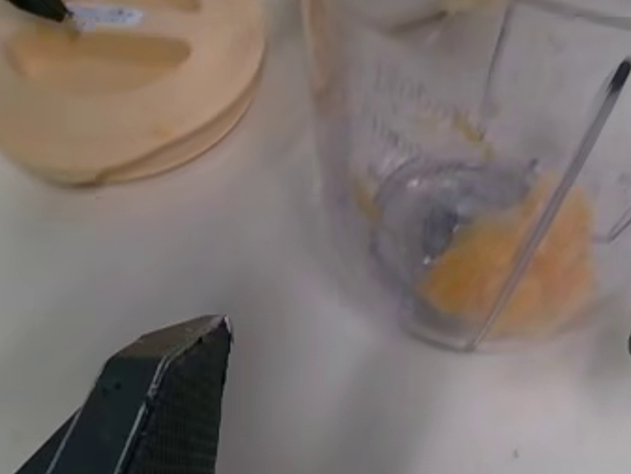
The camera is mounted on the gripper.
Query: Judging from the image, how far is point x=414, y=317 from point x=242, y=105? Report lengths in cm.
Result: roughly 11.8 cm
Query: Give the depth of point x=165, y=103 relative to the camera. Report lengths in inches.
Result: The camera is 11.1 in from point x=165, y=103.
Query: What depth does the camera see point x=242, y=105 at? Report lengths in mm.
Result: It's about 308 mm away.
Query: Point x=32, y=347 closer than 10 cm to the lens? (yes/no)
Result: no
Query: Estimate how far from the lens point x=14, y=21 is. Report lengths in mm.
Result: 291 mm or so.
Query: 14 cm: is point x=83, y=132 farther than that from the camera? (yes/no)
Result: yes
